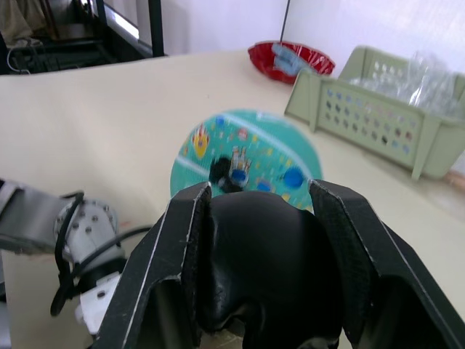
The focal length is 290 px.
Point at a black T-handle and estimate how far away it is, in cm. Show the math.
Position in the image: (265, 269)
Edges: (203, 270), (338, 270)
Apparent size = 338 - 203 = 135 px
Real size: about 3.3 cm
Depth = focal length * real size / apparent size = 290 * 3.3 / 135 = 7.1 cm
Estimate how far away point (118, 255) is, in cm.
26.7
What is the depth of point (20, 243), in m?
0.269
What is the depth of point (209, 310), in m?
0.063
